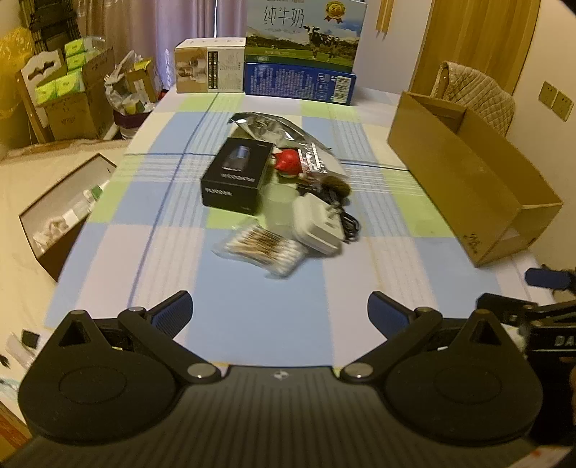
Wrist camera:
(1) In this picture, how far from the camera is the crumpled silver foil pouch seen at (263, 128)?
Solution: 46 cm
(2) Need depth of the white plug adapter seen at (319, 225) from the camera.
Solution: 30 cm
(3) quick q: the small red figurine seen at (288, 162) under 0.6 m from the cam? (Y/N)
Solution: Y
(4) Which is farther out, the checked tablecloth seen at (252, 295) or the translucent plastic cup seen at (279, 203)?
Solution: the translucent plastic cup
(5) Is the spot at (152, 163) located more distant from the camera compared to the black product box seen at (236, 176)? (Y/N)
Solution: Y
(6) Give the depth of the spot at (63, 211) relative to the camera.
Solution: 64 cm
